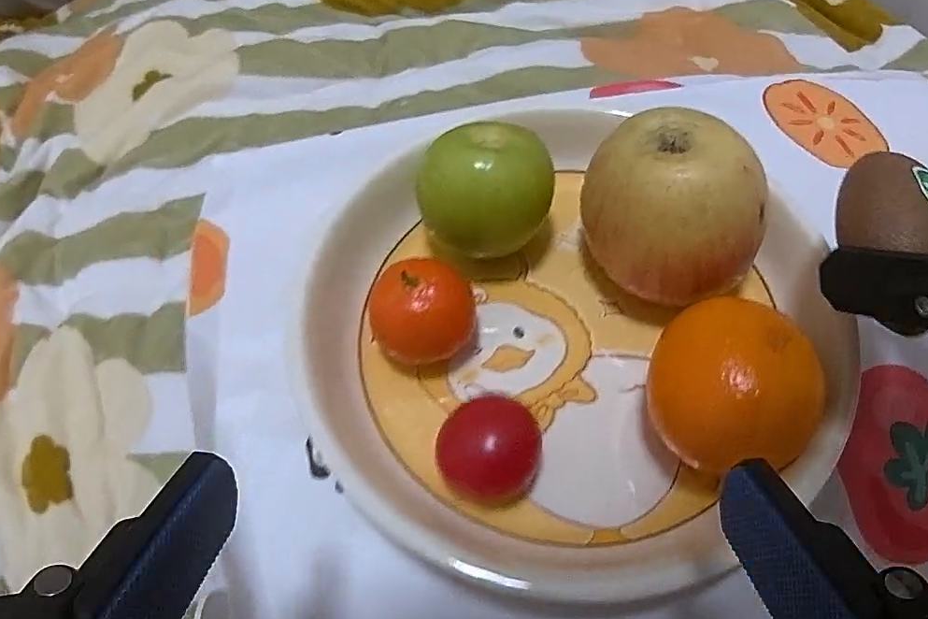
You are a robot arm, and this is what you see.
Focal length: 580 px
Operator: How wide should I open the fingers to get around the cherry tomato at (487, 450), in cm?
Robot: 3.1 cm
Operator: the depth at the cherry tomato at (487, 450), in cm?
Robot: 15.8 cm
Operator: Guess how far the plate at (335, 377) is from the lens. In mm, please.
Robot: 185 mm
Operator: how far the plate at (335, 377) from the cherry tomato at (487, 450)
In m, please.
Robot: 0.058 m
